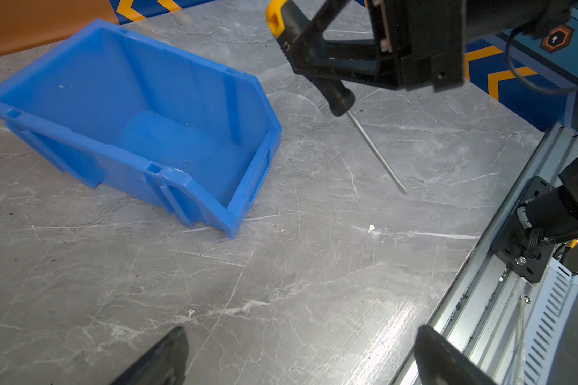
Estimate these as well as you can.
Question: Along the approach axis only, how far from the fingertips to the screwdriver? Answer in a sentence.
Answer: The screwdriver is 14.2 cm ahead.

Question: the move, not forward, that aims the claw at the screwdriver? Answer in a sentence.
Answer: Adjust 1.0 cm to the left and 12.3 cm up.

